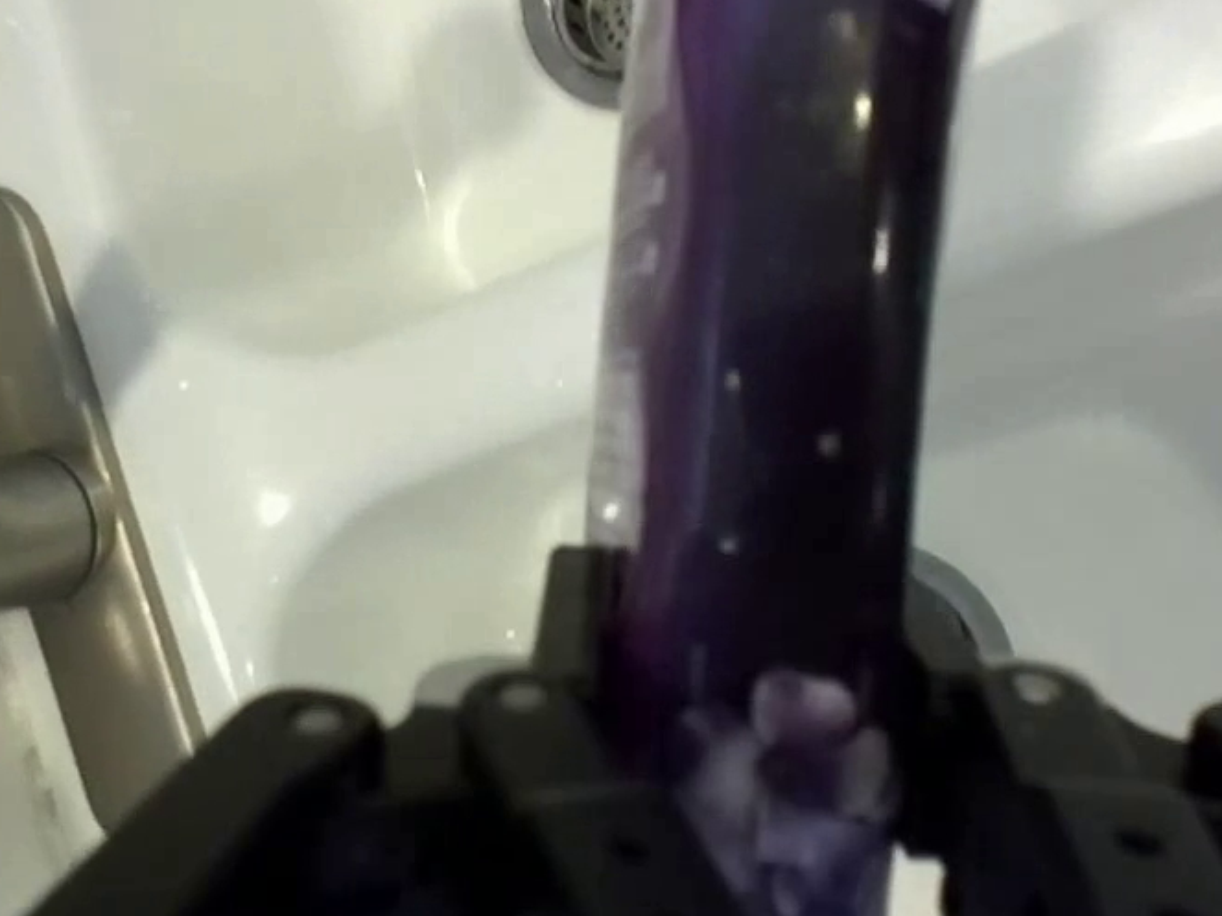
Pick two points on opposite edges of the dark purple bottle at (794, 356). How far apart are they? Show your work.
Actual span ≈ 3.4 cm
Edge pixels: (606, 331), (922, 373)
Span in pixels = √((922 − 606)² + (373 − 331)²) = 319 px
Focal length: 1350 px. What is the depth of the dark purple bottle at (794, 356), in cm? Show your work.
Depth = focal length × actual span ÷ span in pixels = 1350 × 3.4 ÷ 319 = 14.4 cm
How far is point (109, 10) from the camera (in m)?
0.532
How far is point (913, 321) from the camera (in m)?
0.139
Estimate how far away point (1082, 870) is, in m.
0.095
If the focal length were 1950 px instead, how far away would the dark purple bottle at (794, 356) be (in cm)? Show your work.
Depth = focal length × actual span ÷ span in pixels = 1950 × 3.4 ÷ 319 = 20.8 cm
